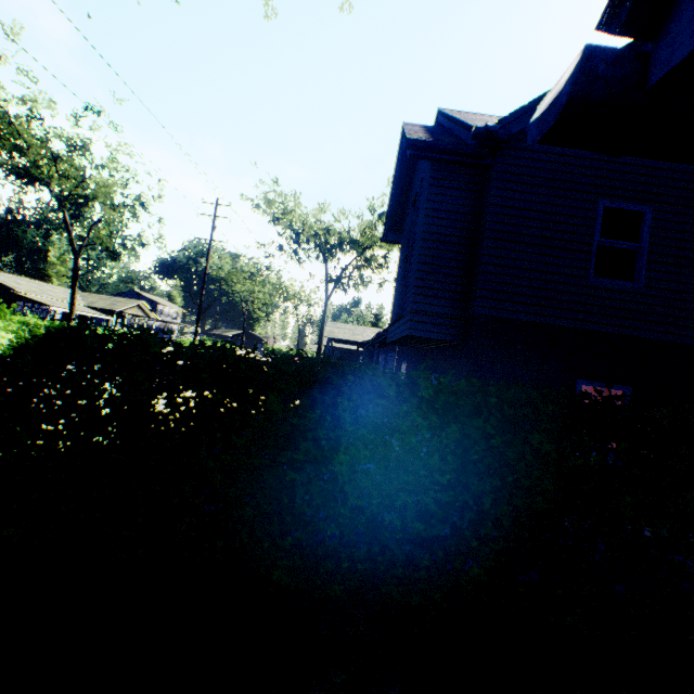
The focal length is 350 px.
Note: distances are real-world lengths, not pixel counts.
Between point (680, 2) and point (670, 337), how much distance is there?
8.06 metres

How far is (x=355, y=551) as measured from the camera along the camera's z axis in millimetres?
2971

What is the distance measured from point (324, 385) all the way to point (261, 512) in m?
1.30

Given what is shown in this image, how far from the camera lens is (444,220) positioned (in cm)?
729

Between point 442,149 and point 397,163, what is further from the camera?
point 397,163

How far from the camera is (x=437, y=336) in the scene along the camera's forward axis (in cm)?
720

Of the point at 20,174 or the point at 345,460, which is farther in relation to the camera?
the point at 20,174

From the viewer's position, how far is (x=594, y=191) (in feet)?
22.2

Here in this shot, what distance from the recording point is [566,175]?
677 cm

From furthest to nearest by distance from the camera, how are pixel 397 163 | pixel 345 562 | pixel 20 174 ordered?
pixel 20 174 > pixel 397 163 > pixel 345 562

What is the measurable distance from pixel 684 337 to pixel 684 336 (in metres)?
0.02

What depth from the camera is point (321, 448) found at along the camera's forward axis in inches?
126

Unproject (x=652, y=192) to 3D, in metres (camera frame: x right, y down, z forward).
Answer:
(5.93, -3.00, 6.75)

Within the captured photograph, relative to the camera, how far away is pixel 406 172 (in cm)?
1029

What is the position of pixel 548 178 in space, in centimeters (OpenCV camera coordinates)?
(392, -329, 677)

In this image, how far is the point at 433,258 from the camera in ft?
23.8

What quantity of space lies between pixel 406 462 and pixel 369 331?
128 ft

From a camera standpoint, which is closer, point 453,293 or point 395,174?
point 453,293

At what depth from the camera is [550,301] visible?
6680 mm

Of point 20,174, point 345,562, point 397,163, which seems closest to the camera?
point 345,562

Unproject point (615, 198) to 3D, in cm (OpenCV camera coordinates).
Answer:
(522, -288, 675)

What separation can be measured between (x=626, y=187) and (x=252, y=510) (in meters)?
8.59

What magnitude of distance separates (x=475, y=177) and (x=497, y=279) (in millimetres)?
2365
